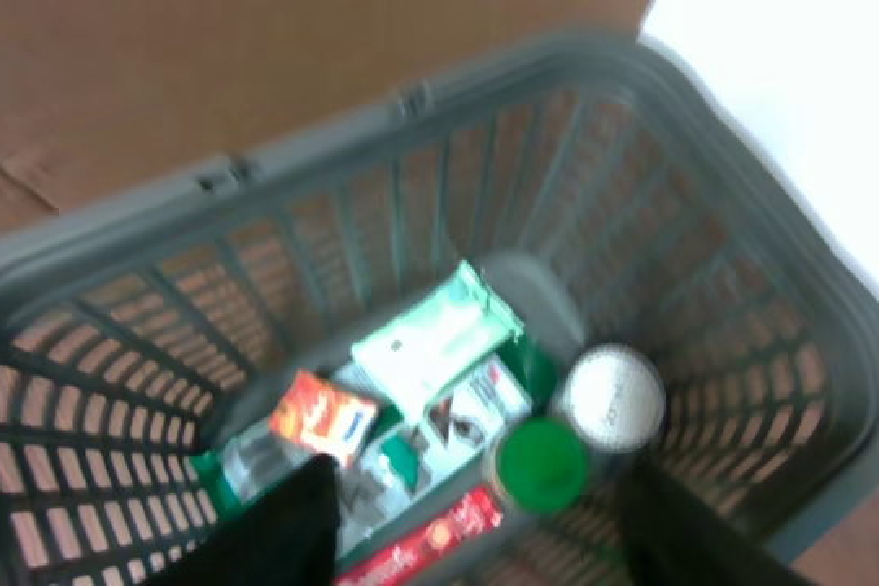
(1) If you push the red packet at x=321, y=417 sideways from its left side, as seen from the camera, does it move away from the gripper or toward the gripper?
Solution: toward the gripper
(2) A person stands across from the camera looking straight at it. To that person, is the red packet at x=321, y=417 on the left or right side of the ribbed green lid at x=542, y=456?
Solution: right
